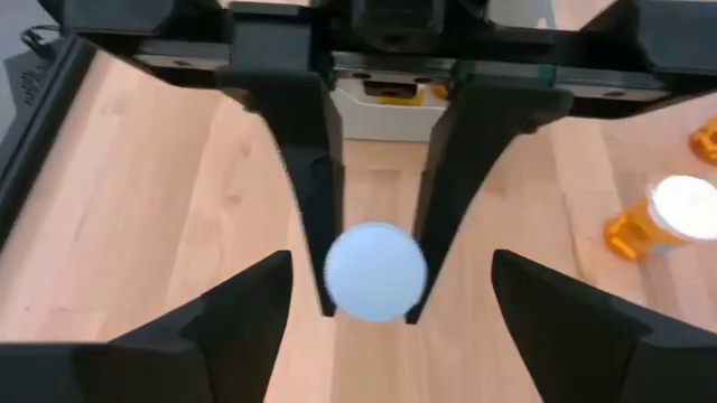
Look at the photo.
What is the current distance between the fingertips and the small bottle seen at (670, 222)?
a) 222 mm b) 141 mm c) 348 mm
a
What is the current distance between the fingertips and the white cap seen at (374, 269)?
a) 16 mm b) 44 mm c) 27 mm d) 73 mm
a
